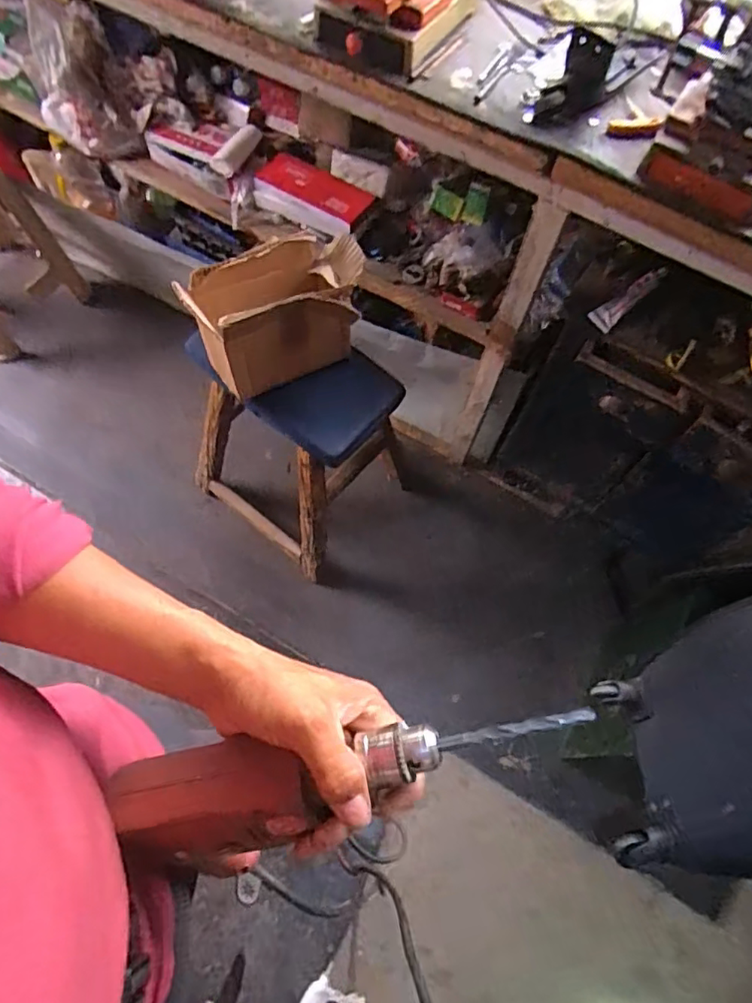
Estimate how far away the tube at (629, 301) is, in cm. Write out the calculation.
Opposite edges: (592, 324), (667, 271)
Actual size: about 14.0 cm
Size in the image = sqrt((667 - 592)^2 + (324 - 271)^2) = 92 px
Focal length: about 580 px
Depth = focal length * actual size / size in the image = 580 * 14.0 / 92 = 88.3 cm
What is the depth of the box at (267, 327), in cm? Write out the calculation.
Opposite edges: (197, 330), (364, 259)
Actual size: about 26.3 cm
Size in the image = sqrt((364 - 197)^2 + (330 - 259)^2) = 181 px
Depth = focal length * actual size / size in the image = 580 * 26.3 / 181 = 84.3 cm
